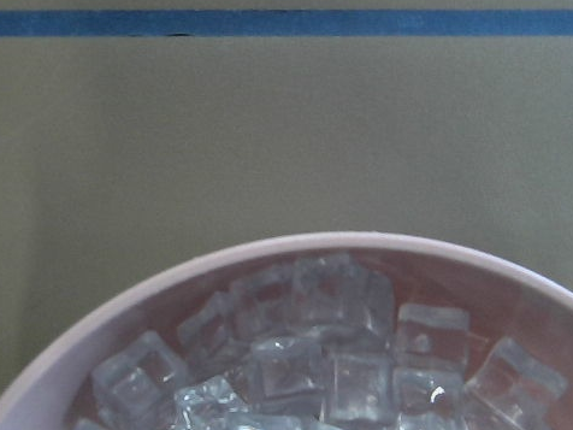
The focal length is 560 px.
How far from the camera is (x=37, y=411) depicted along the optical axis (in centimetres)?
14.7

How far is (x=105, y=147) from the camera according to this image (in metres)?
0.22

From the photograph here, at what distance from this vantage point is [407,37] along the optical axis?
0.739ft

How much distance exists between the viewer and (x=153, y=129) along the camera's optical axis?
0.22 meters

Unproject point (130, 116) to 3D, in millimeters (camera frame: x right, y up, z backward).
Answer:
(-61, 39, -217)

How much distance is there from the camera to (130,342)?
0.17m

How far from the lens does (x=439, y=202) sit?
0.23m

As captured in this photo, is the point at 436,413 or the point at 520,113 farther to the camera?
the point at 520,113

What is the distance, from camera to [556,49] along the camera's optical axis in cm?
23.1

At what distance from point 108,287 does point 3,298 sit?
43mm

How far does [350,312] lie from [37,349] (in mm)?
132

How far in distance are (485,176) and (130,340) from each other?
0.15m

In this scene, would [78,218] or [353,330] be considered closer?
[353,330]

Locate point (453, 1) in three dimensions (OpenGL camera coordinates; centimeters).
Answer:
(6.6, 8.4, -22.6)

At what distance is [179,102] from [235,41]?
0.03 meters

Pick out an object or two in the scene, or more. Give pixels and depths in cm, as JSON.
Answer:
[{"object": "ice", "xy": [350, 388], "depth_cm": 17.3}]

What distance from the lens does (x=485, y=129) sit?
0.754 feet
